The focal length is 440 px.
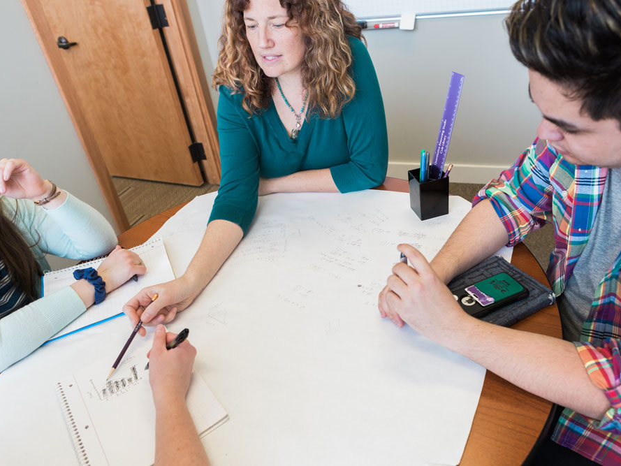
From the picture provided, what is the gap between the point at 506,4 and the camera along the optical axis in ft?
6.59

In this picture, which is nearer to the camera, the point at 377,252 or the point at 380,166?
the point at 377,252

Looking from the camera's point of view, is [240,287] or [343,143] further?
[343,143]

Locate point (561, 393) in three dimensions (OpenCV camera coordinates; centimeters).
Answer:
(38, 24, 66)

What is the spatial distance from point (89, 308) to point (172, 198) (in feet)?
6.88

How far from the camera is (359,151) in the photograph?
1.30 meters

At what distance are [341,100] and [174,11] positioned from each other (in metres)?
1.64

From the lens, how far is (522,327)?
0.81 meters

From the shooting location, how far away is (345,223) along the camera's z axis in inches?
45.3

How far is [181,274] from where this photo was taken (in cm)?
106

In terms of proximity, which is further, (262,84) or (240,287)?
(262,84)

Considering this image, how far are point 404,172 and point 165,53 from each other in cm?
159

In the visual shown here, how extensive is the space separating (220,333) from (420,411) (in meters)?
0.41

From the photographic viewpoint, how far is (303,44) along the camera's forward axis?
122 cm

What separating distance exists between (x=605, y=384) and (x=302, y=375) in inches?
18.1

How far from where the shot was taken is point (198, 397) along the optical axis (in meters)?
0.77

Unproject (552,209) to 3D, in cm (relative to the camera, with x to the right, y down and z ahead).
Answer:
(52, -5, 95)

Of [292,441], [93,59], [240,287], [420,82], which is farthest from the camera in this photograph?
[93,59]

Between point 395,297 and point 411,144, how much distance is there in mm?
1952

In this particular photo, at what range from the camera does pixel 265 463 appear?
0.66 m

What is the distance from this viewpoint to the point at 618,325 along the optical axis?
78 cm

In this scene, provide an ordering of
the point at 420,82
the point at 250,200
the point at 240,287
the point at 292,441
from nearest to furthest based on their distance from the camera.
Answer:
1. the point at 292,441
2. the point at 240,287
3. the point at 250,200
4. the point at 420,82

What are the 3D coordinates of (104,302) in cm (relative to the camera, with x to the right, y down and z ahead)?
(-47, 16, 101)
